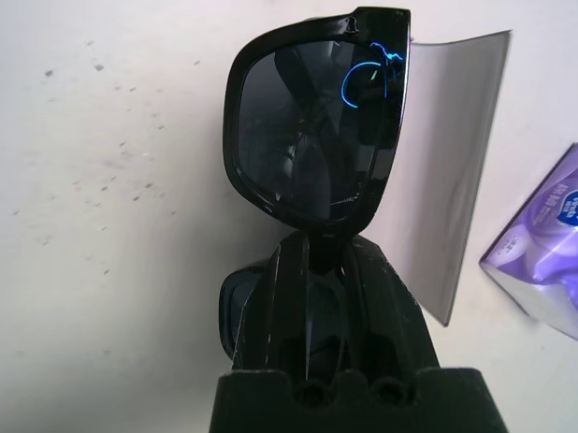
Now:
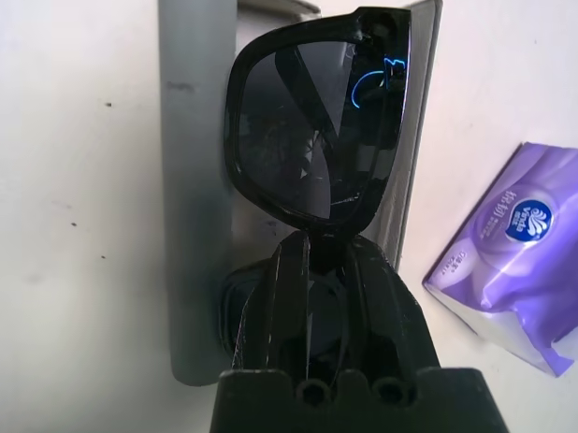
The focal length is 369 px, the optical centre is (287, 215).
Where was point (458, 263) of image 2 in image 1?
[512, 245]
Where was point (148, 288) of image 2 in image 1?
[271, 246]
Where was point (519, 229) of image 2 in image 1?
[569, 215]
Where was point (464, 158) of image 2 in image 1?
[520, 155]
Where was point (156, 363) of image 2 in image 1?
hidden
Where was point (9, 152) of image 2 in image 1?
[196, 141]
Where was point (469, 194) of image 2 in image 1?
[524, 186]
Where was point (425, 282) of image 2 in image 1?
[481, 262]
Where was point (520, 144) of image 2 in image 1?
[573, 143]
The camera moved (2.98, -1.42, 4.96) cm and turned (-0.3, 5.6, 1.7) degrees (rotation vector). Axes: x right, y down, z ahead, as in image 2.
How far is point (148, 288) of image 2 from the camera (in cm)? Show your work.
Match in image 1: (271, 246)
Lens distortion: small
With the camera's turn undone = (271, 246) rotated by (0.3, -5.6, -1.7) degrees = (236, 245)
Shift in x = 236 − 148 = 88 px
Pixels from centre = 236 − 287 = -51 px
Depth = (focal length × move right − pixels from centre × move ahead) / shift = (369 × 2.98 − (-51) × 4.96) / 88 = (1099.62 − (-252.96)) / 88 = 1352.58 / 88 = 15.4 cm
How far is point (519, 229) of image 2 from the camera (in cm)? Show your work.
Match in image 1: (569, 215)
Lens distortion: small
With the camera's turn undone = (569, 215) rotated by (0.3, -5.6, -1.7) degrees = (516, 206)
Shift in y = 206 − 229 = -23 px
Pixels from centre = 206 − 215 = -9 px
Depth = (focal length × move down − pixels from centre × move ahead) / shift = (369 × (-1.42) − (-9) × 4.96) / (-23) = (-523.98 − (-44.64)) / (-23) = -479.34 / (-23) = 20.8 cm
